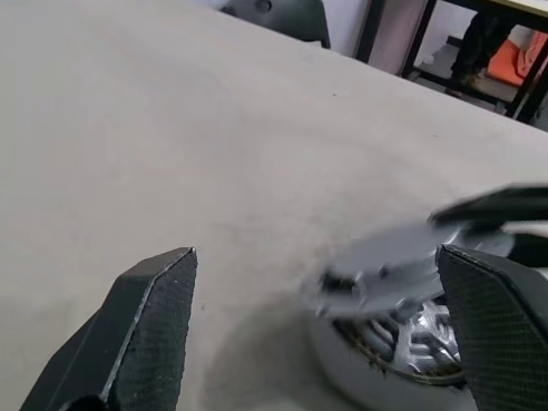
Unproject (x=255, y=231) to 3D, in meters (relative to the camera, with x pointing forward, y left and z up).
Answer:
(0.277, 0.012, -0.016)

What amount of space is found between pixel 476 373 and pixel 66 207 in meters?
0.244

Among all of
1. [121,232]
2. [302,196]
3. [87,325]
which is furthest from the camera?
[302,196]

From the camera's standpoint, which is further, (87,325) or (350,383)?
(350,383)

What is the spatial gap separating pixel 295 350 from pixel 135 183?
0.157 m

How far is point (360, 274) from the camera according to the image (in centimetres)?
18.6

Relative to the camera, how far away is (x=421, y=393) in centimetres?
18.3

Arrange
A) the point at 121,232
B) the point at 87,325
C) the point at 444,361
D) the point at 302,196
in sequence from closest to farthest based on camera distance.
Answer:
the point at 87,325, the point at 444,361, the point at 121,232, the point at 302,196

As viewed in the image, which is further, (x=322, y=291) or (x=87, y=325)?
(x=322, y=291)

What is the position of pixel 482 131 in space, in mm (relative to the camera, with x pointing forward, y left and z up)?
(486, -231, 82)

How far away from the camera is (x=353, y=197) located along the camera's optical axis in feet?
1.077

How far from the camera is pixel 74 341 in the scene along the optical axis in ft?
0.216

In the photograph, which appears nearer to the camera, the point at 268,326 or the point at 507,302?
the point at 507,302

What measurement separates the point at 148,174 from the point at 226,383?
0.165m

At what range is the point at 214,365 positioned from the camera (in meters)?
0.196

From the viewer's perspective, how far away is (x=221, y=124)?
1.252ft

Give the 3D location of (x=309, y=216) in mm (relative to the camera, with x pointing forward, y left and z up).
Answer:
(299, -24, -8)

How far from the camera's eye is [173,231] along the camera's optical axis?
26.3 cm

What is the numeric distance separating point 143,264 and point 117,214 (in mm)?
190

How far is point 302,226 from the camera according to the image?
28.9cm

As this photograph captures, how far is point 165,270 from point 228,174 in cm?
24.1

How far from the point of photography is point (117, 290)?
0.246ft
